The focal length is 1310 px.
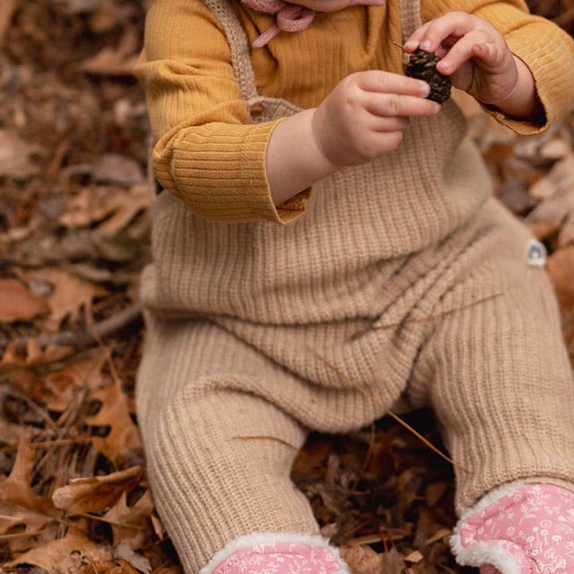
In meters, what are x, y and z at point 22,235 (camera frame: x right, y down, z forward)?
(-0.75, -0.15, 3.85)

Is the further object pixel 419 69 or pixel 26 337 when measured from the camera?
pixel 26 337

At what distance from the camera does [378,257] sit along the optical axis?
9.69 ft

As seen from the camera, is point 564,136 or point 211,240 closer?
point 211,240

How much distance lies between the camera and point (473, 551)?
2.83m

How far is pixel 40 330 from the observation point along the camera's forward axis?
3610 millimetres

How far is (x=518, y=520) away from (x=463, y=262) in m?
0.62

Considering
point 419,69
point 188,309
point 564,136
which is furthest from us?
point 564,136

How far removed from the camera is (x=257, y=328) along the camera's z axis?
3.02 metres

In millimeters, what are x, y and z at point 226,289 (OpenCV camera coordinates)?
(-134, 3, 2978)

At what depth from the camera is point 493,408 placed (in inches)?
114

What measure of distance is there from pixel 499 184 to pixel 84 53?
4.66 ft

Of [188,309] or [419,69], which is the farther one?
[188,309]

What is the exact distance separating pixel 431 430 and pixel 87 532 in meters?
0.85

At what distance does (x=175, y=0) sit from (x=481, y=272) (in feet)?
3.10

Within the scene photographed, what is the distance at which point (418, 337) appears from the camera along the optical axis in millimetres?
3031

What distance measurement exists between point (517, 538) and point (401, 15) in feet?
3.78

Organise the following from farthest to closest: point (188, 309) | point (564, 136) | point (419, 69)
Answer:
point (564, 136)
point (188, 309)
point (419, 69)

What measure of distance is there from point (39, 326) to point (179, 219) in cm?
75

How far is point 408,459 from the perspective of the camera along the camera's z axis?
3.21 metres

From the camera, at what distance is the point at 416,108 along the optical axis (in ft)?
8.09

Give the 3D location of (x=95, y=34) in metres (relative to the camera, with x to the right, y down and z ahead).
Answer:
(-0.61, -0.81, 4.22)

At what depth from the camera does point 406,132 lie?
116 inches
